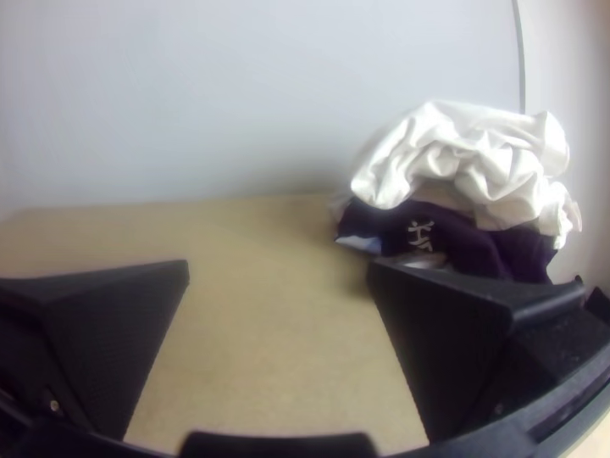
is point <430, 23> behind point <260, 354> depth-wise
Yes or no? yes
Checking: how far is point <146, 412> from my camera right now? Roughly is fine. About 7 in.
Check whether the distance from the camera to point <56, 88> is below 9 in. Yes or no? no
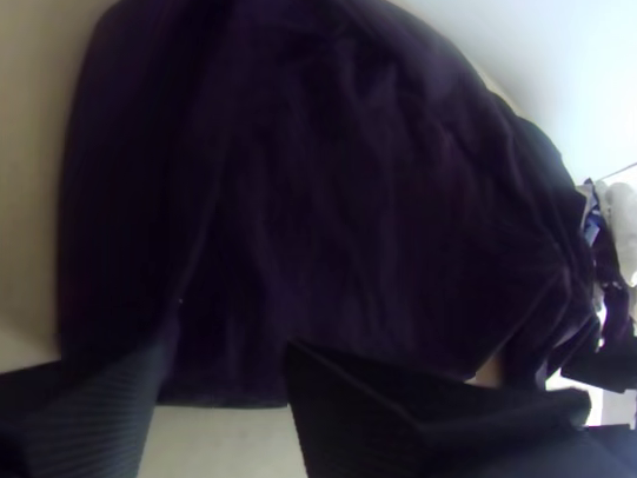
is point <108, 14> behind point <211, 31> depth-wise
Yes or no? no
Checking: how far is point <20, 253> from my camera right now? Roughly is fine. About 5 in.
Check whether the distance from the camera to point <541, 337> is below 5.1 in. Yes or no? no
